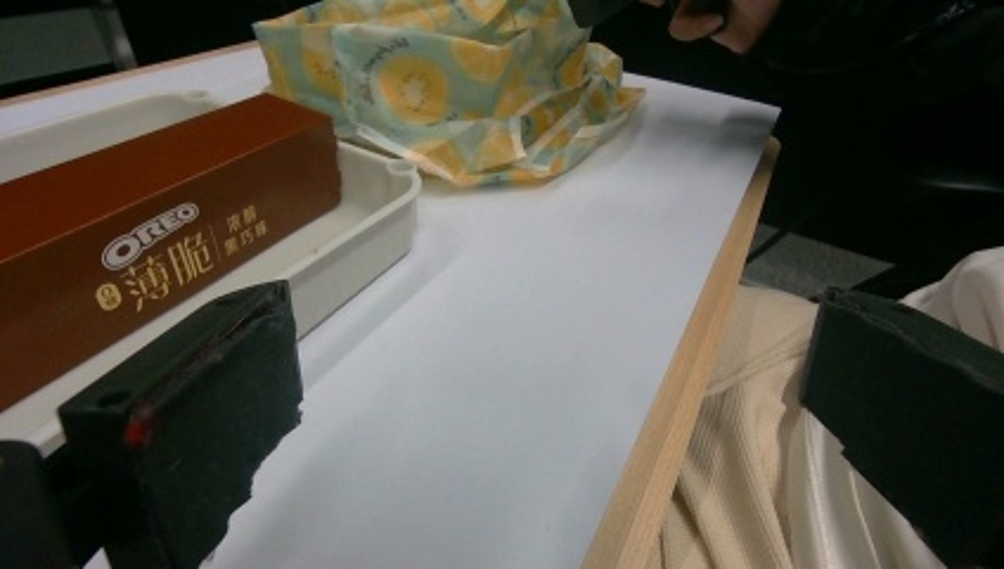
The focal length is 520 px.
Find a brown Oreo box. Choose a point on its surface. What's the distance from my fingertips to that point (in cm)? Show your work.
Where the fingertips would meet: pixel (546, 319), depth ≈ 11.4 cm
Brown Oreo box: pixel (133, 221), depth ≈ 19.8 cm
Forward = object depth - fingertip depth = 19.8 - 11.4 = 8.4 cm
Right of the fingertips ≈ -15.3 cm
Down from the fingertips ≈ -3.2 cm
Distance = √(forward² + right² + down²) = √(8.4² + (-15.3)² + (-3.2)²) = 17.7 cm
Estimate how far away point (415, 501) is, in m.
0.17
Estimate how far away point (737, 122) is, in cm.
47.4
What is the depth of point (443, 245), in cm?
28.7
